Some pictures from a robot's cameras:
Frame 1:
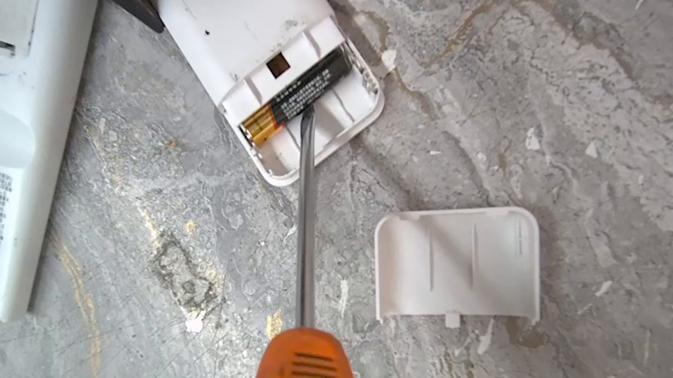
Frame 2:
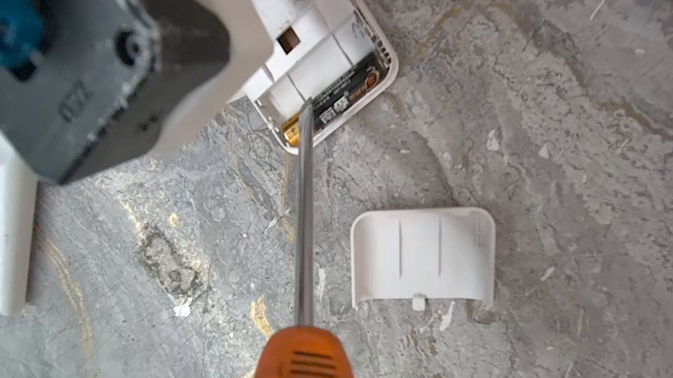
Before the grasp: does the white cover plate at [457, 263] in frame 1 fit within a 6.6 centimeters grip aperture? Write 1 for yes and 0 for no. 1
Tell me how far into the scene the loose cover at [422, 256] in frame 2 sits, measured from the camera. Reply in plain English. The distance between the lens and the loose cover at [422, 256] in frame 2 is 18.9 centimeters.
